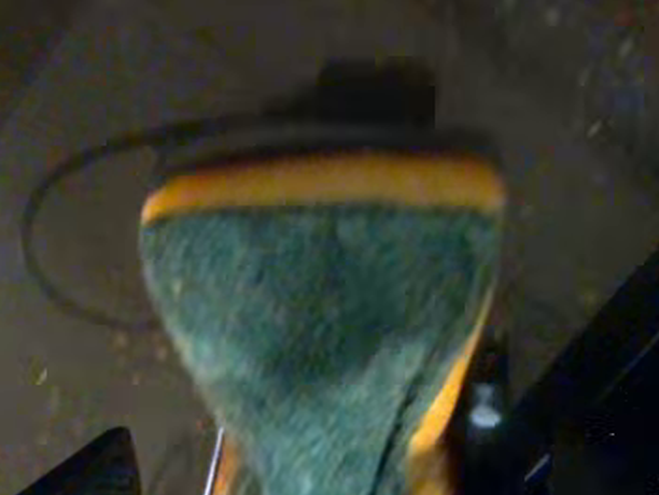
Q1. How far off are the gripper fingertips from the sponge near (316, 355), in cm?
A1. Close to 2 cm.

